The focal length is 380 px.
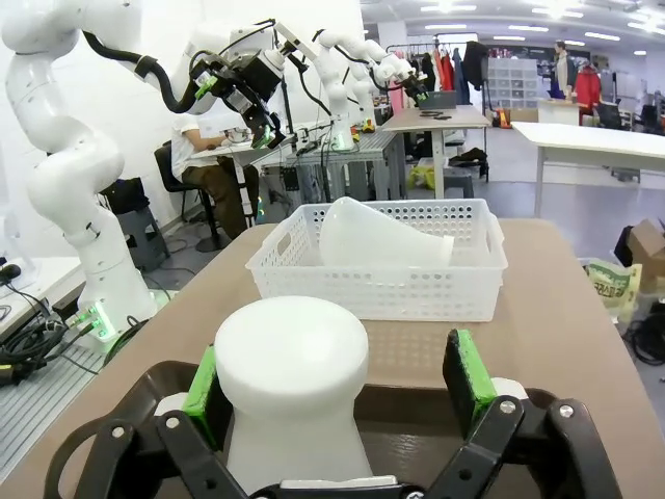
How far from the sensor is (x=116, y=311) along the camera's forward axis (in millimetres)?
673

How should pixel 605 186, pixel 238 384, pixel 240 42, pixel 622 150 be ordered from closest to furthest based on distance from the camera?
pixel 238 384, pixel 240 42, pixel 622 150, pixel 605 186

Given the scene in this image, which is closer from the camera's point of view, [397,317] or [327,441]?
[327,441]

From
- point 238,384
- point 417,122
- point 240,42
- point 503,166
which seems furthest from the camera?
point 503,166

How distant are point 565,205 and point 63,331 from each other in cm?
359.6

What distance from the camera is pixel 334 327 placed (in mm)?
121

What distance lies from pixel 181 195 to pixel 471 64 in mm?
3257

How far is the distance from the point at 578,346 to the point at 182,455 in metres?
0.376

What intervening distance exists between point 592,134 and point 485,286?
65.41 inches

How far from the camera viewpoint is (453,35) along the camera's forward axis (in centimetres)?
503.8

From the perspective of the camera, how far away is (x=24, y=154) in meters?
1.885

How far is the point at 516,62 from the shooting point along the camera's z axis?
5017 mm

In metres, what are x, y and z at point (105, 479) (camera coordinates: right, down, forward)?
(-0.055, 0.053, 0.068)

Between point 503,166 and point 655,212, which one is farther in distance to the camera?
point 503,166

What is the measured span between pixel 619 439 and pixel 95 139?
0.883 m

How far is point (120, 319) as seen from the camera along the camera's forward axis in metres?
0.678

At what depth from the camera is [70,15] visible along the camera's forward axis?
17.80 inches

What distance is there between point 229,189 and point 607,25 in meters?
6.141

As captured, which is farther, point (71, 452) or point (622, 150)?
point (622, 150)

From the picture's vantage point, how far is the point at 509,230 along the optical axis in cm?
58.6

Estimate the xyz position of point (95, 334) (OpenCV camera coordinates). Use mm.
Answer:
(-503, 159, 676)

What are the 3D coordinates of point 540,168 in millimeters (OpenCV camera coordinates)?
(949, -410, 1509)

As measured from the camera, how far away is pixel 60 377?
585 millimetres
